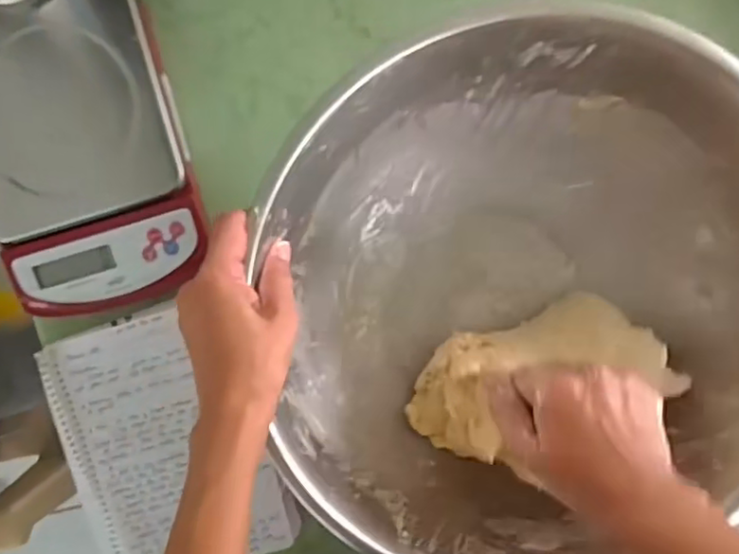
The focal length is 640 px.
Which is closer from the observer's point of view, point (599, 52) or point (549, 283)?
point (599, 52)

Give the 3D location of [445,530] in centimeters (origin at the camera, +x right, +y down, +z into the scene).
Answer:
(5.3, 17.9, 44.1)

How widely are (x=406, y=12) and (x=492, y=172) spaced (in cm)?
13.7

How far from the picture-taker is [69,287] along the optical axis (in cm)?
47.5

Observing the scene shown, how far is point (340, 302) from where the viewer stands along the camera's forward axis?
19.55 inches

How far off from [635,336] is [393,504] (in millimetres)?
202

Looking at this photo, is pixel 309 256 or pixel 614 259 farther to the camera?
pixel 614 259

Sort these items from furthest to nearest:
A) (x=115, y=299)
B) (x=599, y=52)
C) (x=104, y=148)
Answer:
(x=104, y=148) → (x=115, y=299) → (x=599, y=52)

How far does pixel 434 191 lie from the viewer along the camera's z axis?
1.666 feet

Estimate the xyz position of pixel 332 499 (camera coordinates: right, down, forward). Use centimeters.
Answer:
(-2.4, 14.5, 40.2)

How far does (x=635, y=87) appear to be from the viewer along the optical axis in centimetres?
45.1

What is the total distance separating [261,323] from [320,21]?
0.878 feet

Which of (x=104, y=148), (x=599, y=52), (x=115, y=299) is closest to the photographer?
(x=599, y=52)

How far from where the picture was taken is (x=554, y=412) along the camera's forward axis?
392 mm

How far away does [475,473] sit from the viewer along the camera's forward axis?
1.591 feet

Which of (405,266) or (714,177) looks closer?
(714,177)

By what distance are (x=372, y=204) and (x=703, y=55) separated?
0.212 metres

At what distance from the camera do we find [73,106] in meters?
0.530

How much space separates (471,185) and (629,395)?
195 millimetres

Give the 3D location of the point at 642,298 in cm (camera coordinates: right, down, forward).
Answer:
(20.1, 2.0, 51.3)

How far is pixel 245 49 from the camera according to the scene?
0.515 m

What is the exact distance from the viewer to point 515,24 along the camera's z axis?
408mm

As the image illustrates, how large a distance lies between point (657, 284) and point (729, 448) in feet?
0.413
